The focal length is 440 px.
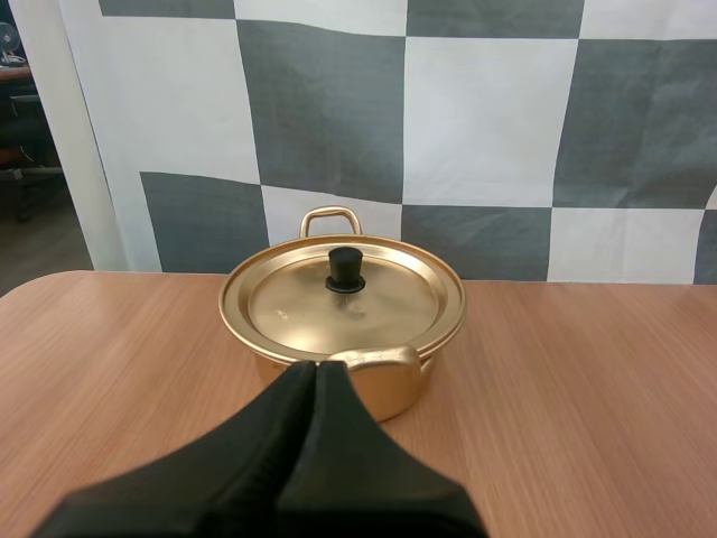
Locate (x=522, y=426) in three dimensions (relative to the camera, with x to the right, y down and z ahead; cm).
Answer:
(10.5, 10.7, 29.2)

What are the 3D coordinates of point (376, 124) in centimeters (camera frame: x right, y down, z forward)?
(1.1, -14.4, 43.9)

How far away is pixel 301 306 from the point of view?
29.3 centimetres

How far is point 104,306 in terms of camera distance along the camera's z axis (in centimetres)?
41.4

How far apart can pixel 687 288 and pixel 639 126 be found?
178 mm

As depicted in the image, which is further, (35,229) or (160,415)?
(35,229)

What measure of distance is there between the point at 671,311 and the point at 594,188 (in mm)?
140

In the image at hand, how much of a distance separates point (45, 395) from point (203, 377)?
4.37 inches

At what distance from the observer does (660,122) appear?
421 millimetres

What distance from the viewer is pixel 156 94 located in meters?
0.45

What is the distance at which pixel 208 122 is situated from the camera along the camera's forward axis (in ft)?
1.50

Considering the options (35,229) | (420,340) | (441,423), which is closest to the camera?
(420,340)

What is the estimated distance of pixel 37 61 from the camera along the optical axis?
0.43m

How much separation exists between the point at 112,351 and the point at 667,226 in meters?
0.54

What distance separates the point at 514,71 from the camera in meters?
0.42

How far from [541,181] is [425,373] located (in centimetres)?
26.3

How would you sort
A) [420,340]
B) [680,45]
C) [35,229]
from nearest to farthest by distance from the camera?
1. [420,340]
2. [680,45]
3. [35,229]

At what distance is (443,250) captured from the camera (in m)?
0.46

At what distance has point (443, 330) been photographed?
270 mm

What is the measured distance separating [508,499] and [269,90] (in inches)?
15.91

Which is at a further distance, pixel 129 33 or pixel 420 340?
pixel 129 33

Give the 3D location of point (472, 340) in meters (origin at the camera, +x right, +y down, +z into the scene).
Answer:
(0.091, 0.062, 0.374)

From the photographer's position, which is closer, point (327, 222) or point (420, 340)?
point (420, 340)
